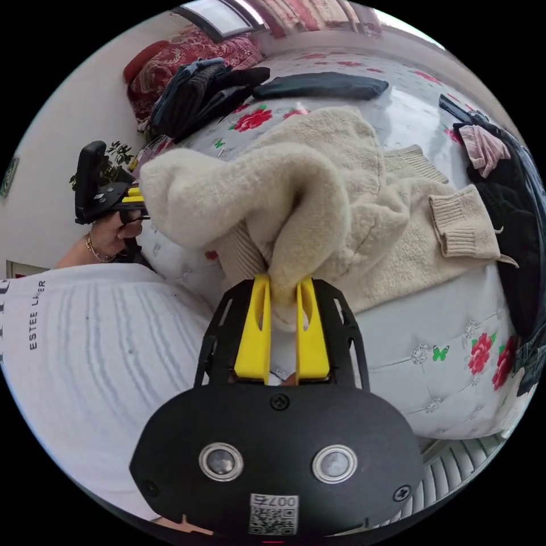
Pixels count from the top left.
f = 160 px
<question>Tell me how far into the scene the surface at [218, 274] sits, measured from the camera. Measure in centimeters.</question>
<answer>around 26 centimeters</answer>
<question>The surface at [215, 302] — depth (centimeters)?</question>
<answer>around 26 centimeters</answer>
<question>Find the real distance, not the image one, between the surface at [215, 302] and the surface at [396, 363]. Measure in centimeters.</question>
<answer>around 29 centimeters</answer>
<question>Is it more than 30 centimeters from the camera to the surface at [396, 391]? Answer yes or no.</question>
<answer>no</answer>
